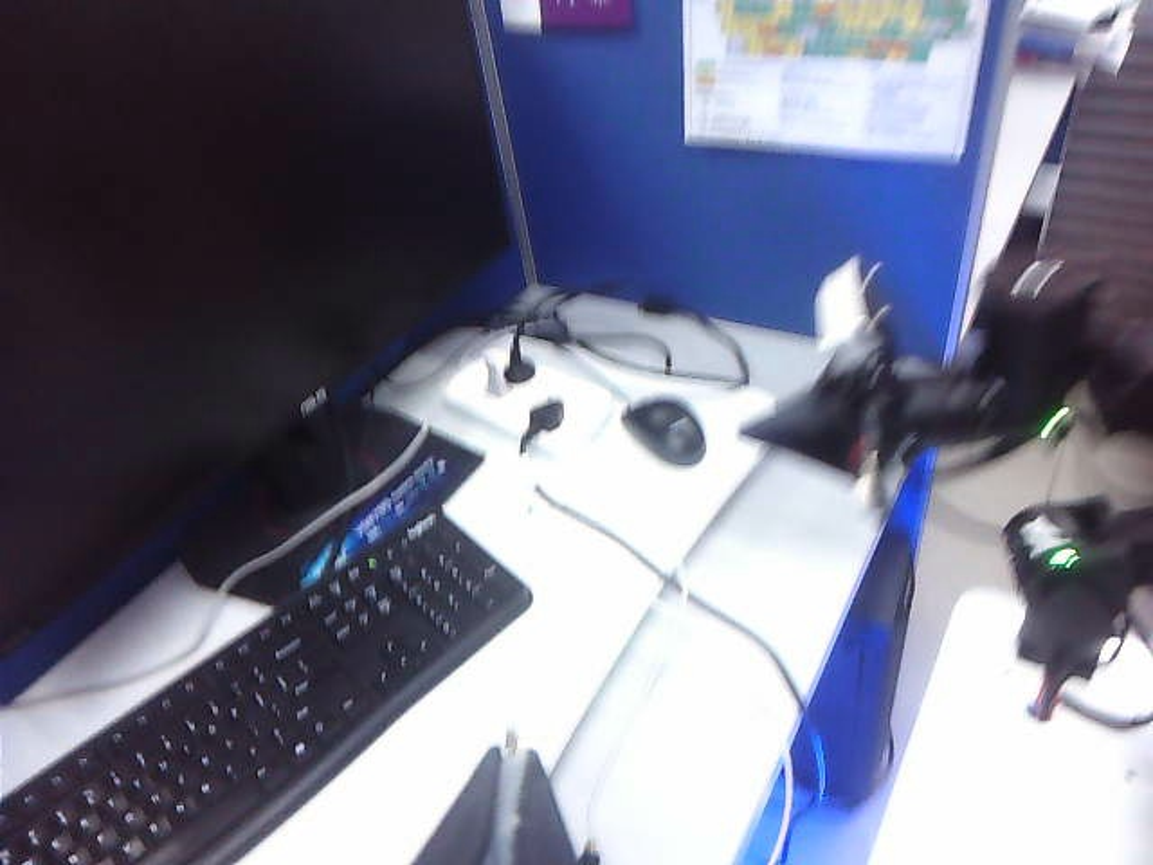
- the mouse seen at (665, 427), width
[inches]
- It's about 2.2 inches across.
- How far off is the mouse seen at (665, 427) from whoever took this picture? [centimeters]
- Depth: 79.9 centimeters.
